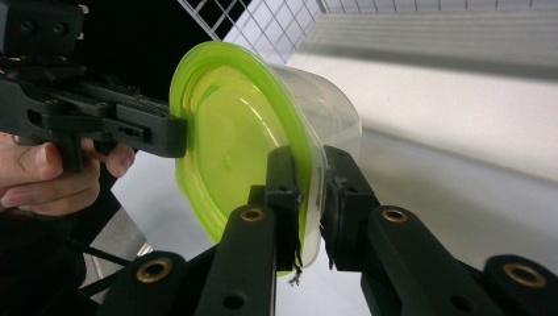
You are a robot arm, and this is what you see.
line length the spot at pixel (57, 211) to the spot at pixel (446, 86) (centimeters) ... 33
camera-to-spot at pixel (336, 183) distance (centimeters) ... 8
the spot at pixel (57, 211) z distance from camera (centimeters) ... 21
